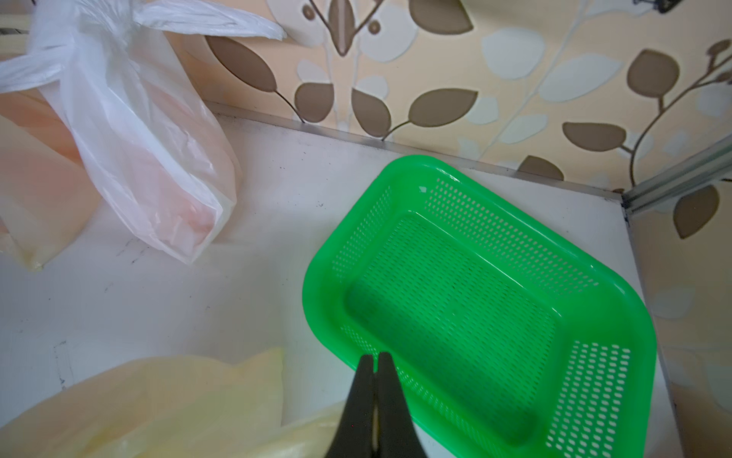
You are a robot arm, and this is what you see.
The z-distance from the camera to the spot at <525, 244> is 36.1 cm.
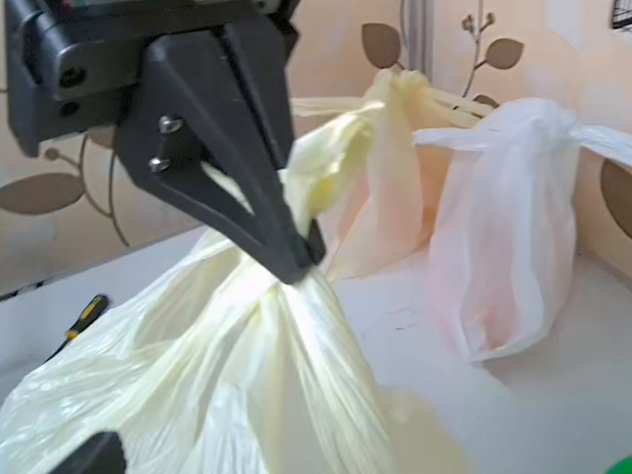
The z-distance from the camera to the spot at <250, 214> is 20.0 cm.
